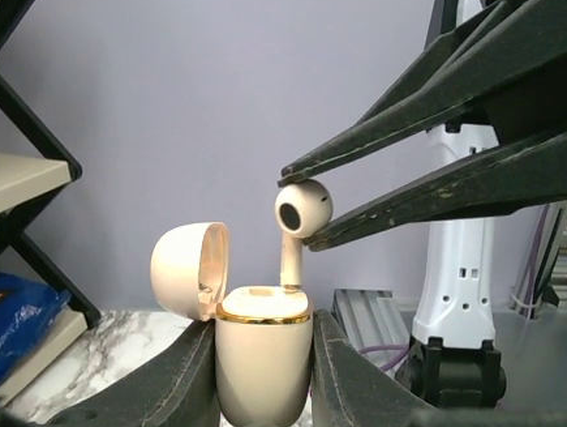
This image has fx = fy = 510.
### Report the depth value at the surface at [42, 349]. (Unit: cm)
About 57.5 centimeters.

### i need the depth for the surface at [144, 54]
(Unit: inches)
About 25.3 inches.

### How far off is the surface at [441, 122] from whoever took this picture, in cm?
About 12.4 centimeters.

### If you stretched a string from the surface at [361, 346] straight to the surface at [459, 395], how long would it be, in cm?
About 24.3 centimeters.

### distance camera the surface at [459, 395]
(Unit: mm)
About 435 millimeters.

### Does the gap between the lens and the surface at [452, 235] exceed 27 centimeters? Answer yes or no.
Yes.

